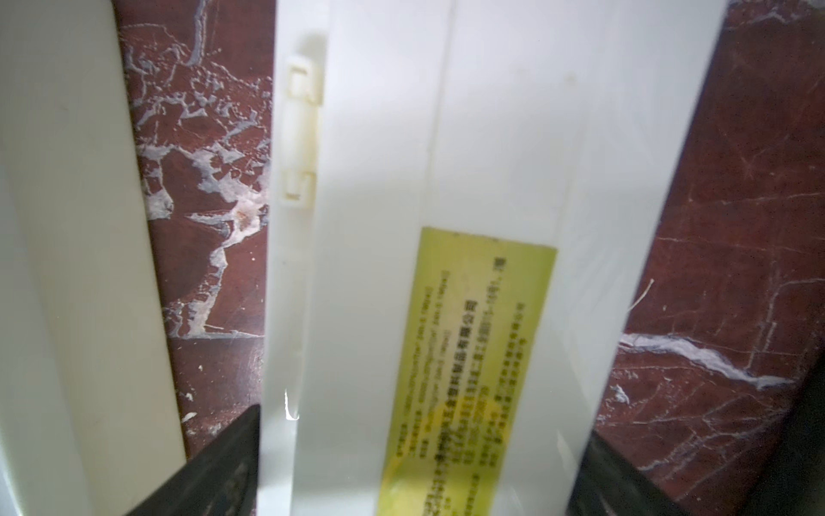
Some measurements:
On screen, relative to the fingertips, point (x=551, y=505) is lower.
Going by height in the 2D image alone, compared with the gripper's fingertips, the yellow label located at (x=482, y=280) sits higher.
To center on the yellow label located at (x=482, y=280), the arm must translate right.
